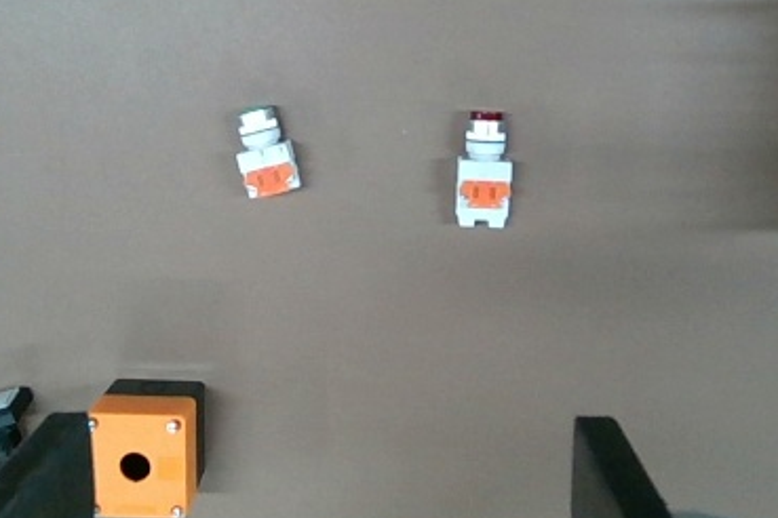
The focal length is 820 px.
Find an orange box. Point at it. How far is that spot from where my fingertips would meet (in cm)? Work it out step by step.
Where the fingertips would meet: pixel (332, 462), depth: about 16.4 cm
Orange box: pixel (146, 424), depth: about 56.5 cm
Forward = object depth - fingertip depth = 56.5 - 16.4 = 40.1 cm
Right of the fingertips: about -15.4 cm
Down from the fingertips: about 12.5 cm
Total distance = sqrt(forward^2 + right^2 + down^2) = sqrt(40.1^2 + (-15.4)^2 + 12.5^2) = 44.7 cm
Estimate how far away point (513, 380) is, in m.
0.62
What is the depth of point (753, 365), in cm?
62.2
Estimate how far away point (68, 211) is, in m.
0.61
